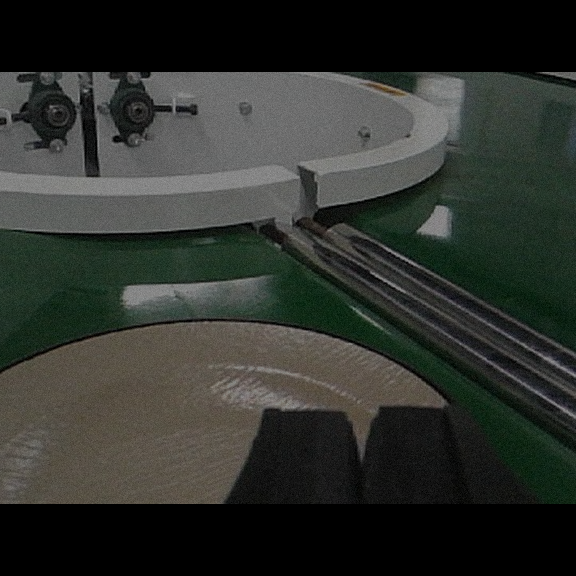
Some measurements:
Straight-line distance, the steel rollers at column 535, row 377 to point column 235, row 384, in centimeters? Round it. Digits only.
19
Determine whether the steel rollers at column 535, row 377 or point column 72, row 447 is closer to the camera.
point column 72, row 447
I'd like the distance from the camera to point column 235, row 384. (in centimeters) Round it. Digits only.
38
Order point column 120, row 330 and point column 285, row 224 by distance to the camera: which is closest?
point column 120, row 330
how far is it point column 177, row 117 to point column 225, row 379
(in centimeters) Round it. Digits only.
79
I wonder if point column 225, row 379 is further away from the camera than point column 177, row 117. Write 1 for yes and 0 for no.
0
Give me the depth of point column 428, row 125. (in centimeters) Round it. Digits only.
84
